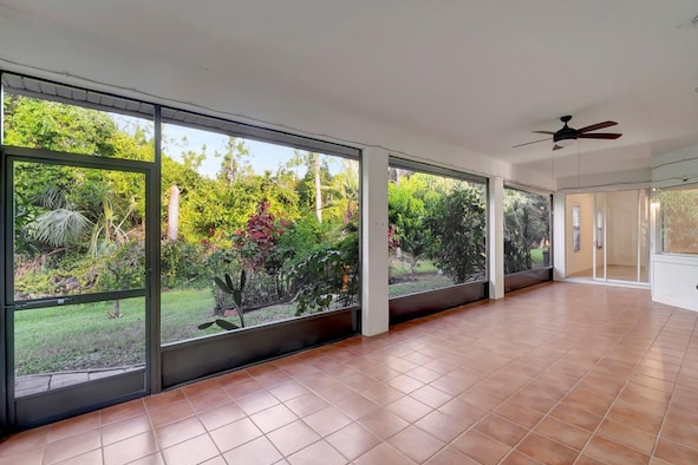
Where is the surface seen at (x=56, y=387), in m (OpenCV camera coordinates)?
(-2.16, 1.14, 2.39)

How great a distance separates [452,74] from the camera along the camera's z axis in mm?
2992

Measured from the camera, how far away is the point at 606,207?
7959mm

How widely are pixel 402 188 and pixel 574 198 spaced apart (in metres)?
6.21

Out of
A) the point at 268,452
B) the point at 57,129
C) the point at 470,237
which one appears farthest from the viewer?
the point at 470,237

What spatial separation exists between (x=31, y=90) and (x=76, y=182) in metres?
0.69

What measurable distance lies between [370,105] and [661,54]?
8.37 ft

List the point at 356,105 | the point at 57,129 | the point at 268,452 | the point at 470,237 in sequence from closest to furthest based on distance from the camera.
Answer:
the point at 268,452 → the point at 57,129 → the point at 356,105 → the point at 470,237

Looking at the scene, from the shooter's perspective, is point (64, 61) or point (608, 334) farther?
point (608, 334)

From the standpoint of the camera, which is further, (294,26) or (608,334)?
(608,334)

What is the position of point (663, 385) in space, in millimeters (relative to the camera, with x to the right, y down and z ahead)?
(2704, 1315, 2784)

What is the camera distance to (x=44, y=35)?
2228 mm

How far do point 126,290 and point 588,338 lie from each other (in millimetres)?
5029

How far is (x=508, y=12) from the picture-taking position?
6.97ft

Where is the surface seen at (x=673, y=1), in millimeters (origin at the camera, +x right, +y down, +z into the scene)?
(2046, -1456, 2027)

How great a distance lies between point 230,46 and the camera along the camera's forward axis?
2564 millimetres

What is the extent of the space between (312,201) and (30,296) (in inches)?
99.6

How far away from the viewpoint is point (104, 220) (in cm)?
258

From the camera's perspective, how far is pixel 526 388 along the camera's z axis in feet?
9.03

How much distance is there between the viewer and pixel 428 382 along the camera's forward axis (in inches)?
114

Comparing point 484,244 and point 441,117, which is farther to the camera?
point 484,244

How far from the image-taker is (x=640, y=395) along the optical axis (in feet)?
8.58

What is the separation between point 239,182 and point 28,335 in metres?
1.95
